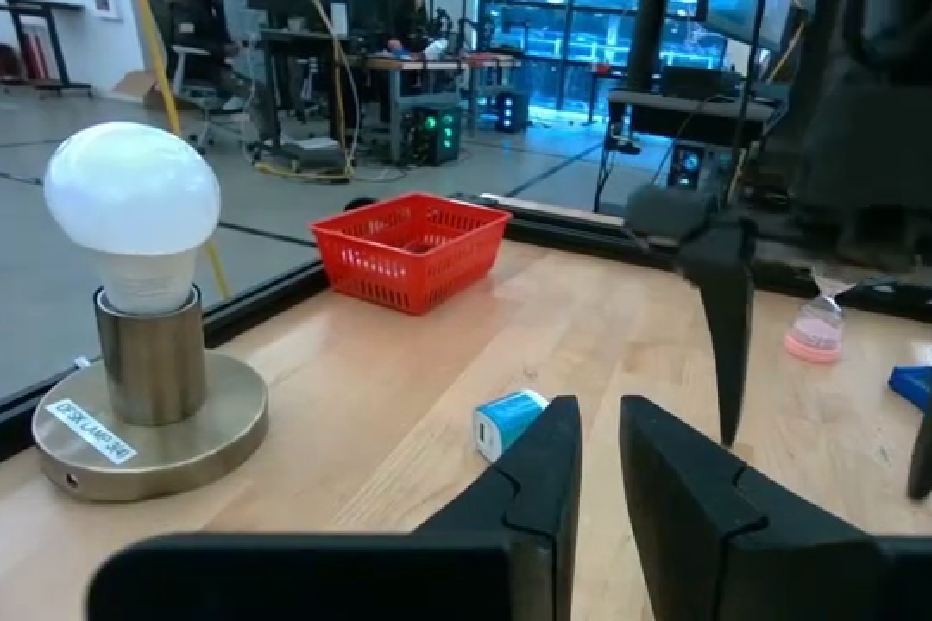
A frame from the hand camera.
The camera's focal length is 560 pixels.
If we only count the gripper's forward direction, how far is the red basket located at (375, 256) from the fingertips in centimeters?
Answer:
31.7 centimetres
what sideways move puts the gripper in line with the bulb located at (130, 181) in centimeters?
Answer:
left 16.5 centimetres
I'm the arm. In my wrist camera, how far is the bulb located at (130, 181) above or below where I'm pointing in centimeters?
Answer:
up 3.2 centimetres
Does the TCP fall short of the bulb located at (130, 181) after 20 centimetres along its heading?
Answer:
no
What's the horizontal offset of the red basket located at (375, 256) from the tool tip in this view in centimeters?
Answer:
left 13.9 centimetres
